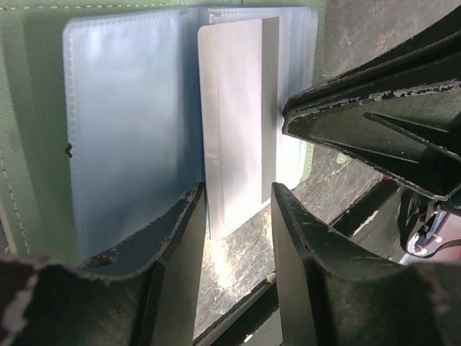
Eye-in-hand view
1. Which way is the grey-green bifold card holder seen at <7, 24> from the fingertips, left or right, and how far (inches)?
Left: 2.3 in
